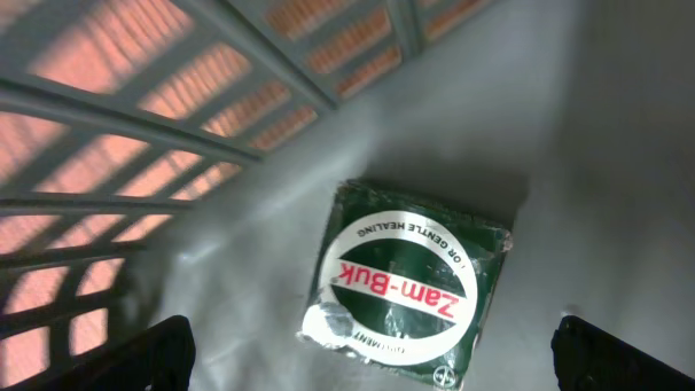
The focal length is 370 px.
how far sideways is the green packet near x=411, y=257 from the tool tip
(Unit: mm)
Approximately 16 millimeters to the right.
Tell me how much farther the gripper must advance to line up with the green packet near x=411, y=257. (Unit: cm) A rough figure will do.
Roughly 4 centimeters.
